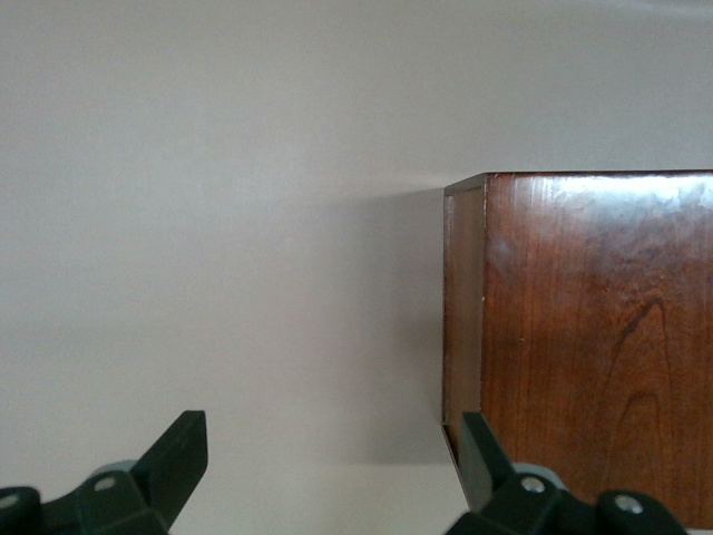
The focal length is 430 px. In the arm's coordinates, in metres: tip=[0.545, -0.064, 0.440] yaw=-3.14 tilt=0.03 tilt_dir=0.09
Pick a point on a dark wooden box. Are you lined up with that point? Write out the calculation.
Dark wooden box: at (577, 307)
Going straight down, the gripper lands at: (361, 287)
Error right in the image ≈ 0.203 m
Error up in the image ≈ 0.006 m (measured parallel to the ground, though from here the point appears below the landing spot)
Image right, in the arm's axes = (cos(yaw), sin(yaw)) = (cos(-3.14), sin(-3.14)) = (-1.000, -0.002)
Image up, in the arm's axes = (-sin(yaw), cos(yaw)) = (0.002, -1.000)
Move = error right · image right + error up · image up = 0.203 · (-1.000, -0.002) + 0.006 · (0.002, -1.000) = (-0.203, -0.006) m
New position = tip + move = (0.545, -0.064) + (-0.203, -0.006) = (0.342, -0.070) m
Length of the move = √((-0.203)² + (-0.006)²) = 0.203 m
Lined up (within 0.02 m)? 0.203 ≥ 0.02, so no
